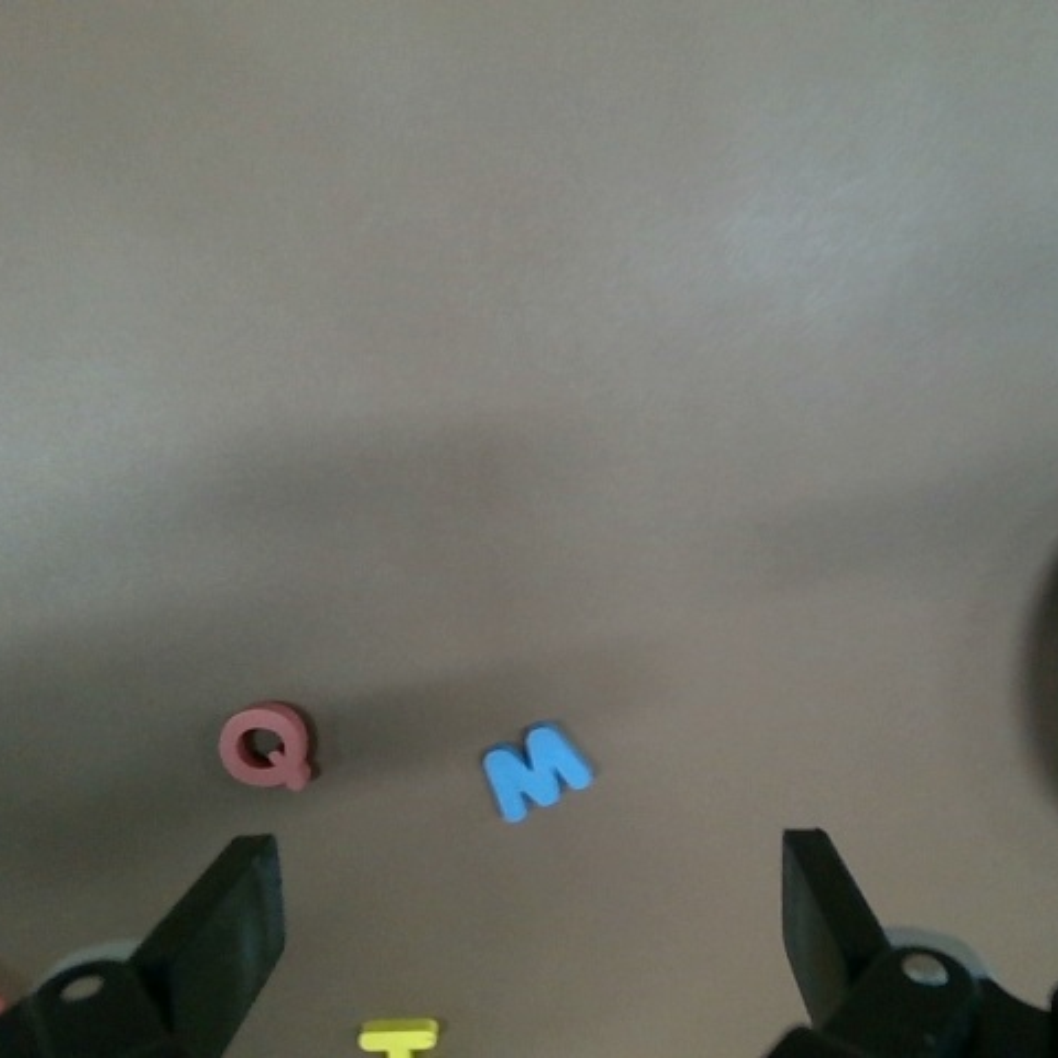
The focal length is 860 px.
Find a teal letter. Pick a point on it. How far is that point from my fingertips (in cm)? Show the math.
Where the fingertips would meet: at (532, 843), depth ≈ 16.4 cm
Teal letter: at (552, 761), depth ≈ 33.6 cm
Ahead = object depth - fingertip depth = 33.6 - 16.4 = 17.2 cm
Right of the fingertips ≈ -0.4 cm
Down from the fingertips ≈ 3.0 cm
Total distance = √(ahead² + right² + down²) = √(17.2² + (-0.4)² + 3.0²) = 17.5 cm
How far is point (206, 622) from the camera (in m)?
0.33
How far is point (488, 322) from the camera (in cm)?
31.1
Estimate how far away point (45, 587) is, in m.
0.32
